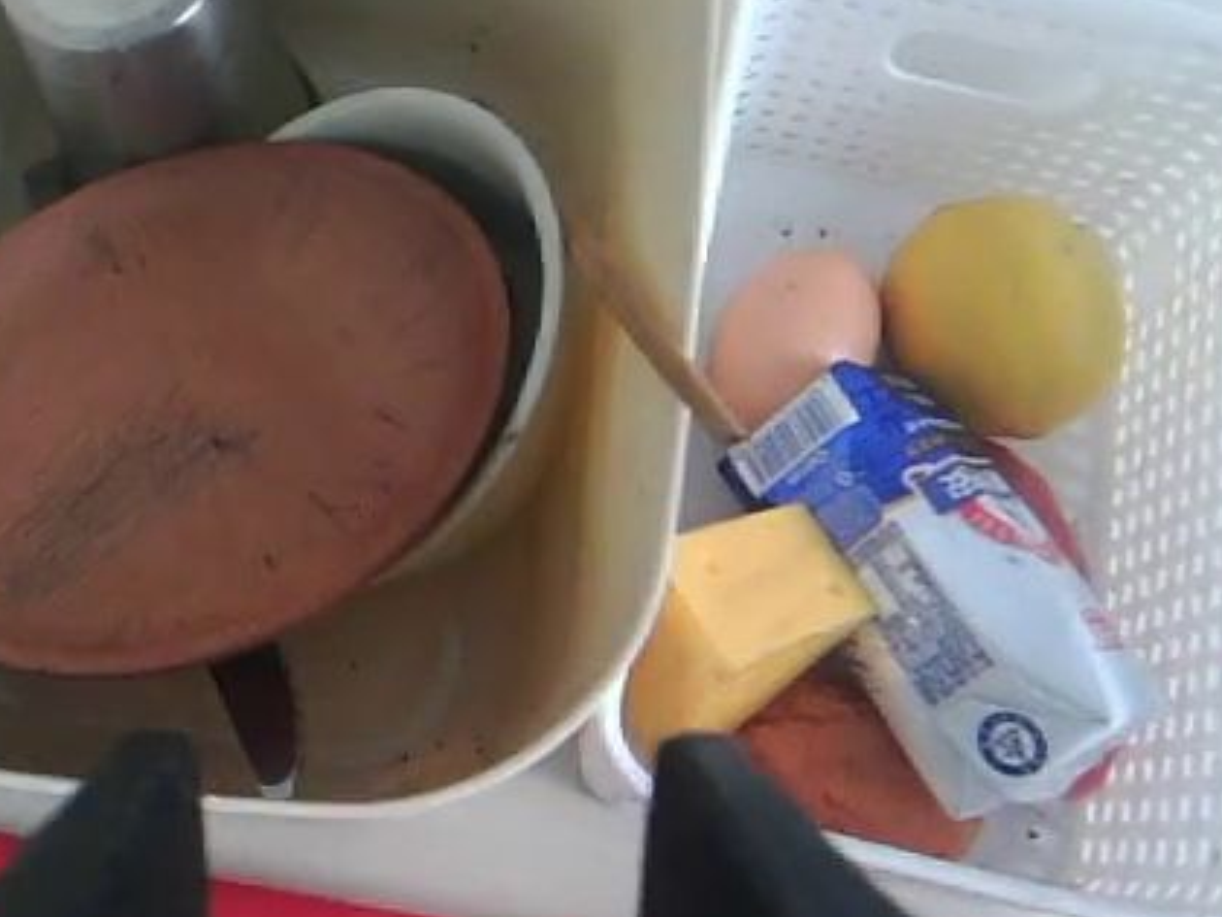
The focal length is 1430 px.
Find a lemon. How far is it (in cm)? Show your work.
Pixel: (1005, 312)
Edge pixels: (915, 227), (1106, 393)
Size in the image = sqrt((1106 - 915)^2 + (393 - 227)^2) = 253 px
Physical size ≈ 6.2 cm
Depth = focal length * physical size / size in the image = 1430 * 6.2 / 253 = 35.0 cm
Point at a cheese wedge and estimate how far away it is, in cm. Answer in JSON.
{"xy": [746, 627], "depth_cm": 30.5}
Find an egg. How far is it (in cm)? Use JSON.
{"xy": [795, 327], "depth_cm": 35.8}
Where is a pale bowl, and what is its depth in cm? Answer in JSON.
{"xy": [498, 158], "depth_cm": 31.3}
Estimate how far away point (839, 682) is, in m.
0.344
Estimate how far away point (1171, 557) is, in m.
0.351
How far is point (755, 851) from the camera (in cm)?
9.9
